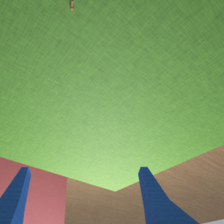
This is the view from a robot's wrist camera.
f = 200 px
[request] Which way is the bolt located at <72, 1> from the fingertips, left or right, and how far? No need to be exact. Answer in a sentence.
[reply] For the fingers to line up with the bolt located at <72, 1>, the hand should shift 2 cm to the left.
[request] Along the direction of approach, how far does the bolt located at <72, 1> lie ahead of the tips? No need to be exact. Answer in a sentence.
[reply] Projected onto the approach axis, the distance from the fingertips to the bolt located at <72, 1> comes to 28 cm.
